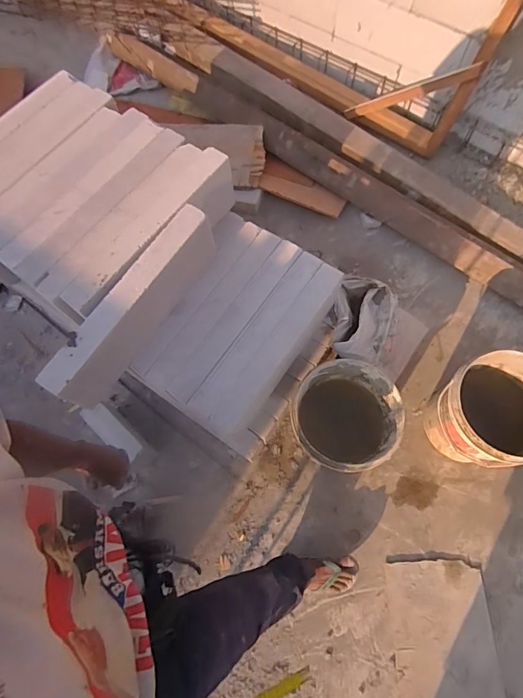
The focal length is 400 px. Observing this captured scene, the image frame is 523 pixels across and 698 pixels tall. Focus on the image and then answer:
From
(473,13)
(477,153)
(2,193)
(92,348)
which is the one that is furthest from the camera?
(477,153)

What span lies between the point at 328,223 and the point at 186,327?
852 millimetres

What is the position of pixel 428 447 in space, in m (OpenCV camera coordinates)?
(0.580, 0.340, 1.389)

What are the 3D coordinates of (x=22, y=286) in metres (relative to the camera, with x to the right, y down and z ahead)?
(-0.745, -0.194, 1.251)

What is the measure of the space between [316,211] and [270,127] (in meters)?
0.49

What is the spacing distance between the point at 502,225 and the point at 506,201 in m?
0.24

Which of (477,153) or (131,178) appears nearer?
(131,178)

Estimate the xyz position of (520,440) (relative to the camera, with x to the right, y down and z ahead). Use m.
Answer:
(0.772, 0.272, 1.193)

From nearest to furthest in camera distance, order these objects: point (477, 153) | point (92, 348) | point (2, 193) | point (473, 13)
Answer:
point (92, 348)
point (2, 193)
point (473, 13)
point (477, 153)

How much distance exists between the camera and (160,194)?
1096 millimetres

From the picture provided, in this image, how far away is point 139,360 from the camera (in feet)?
3.78

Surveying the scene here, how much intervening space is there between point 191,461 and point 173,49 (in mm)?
1830

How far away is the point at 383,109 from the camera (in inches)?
68.11

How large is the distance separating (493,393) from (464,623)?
72.1cm

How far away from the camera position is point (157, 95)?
1.96m

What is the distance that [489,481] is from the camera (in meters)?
1.34

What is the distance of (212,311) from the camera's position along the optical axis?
1.19m

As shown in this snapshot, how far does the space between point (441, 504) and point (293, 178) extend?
1.38 m

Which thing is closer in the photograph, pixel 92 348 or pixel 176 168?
pixel 92 348

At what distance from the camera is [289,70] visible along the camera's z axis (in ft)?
5.93

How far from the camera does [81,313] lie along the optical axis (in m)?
0.99

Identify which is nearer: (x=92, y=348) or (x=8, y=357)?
(x=92, y=348)

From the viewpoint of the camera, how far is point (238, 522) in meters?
1.33
